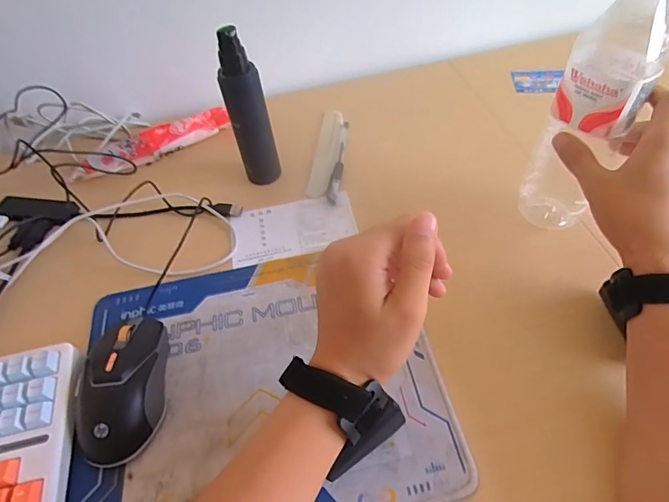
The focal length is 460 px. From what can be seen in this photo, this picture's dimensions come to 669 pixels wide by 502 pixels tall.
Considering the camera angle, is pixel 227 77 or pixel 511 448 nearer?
pixel 511 448

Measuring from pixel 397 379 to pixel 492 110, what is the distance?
410 millimetres

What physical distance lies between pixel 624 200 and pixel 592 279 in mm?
93

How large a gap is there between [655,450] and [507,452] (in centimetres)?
9.1

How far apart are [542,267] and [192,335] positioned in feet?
1.082

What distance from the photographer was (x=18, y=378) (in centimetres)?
37.7

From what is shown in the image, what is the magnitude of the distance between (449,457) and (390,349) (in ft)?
0.387

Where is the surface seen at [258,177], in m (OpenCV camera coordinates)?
(-0.089, -0.086, 0.547)

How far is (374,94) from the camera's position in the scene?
66.4cm

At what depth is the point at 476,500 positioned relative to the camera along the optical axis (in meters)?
0.313

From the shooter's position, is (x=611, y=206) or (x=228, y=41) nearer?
(x=611, y=206)

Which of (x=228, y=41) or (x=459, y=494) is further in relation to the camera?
(x=228, y=41)

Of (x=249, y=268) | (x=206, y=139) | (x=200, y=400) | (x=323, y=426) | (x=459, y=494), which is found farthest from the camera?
(x=206, y=139)

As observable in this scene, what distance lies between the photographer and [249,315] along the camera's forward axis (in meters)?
0.430

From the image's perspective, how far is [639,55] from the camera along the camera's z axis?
1.080 feet

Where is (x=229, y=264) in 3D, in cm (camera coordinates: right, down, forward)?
(-10.7, 1.3, 47.8)

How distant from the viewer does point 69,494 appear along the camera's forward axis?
0.341 m

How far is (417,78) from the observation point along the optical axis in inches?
26.79

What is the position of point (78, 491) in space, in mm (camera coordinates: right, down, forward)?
(-187, 176, 345)

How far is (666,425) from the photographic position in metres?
0.279

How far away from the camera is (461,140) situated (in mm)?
577

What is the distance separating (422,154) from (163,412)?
1.303 ft

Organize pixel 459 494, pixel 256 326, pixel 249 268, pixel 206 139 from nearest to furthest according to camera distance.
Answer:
pixel 459 494 → pixel 256 326 → pixel 249 268 → pixel 206 139
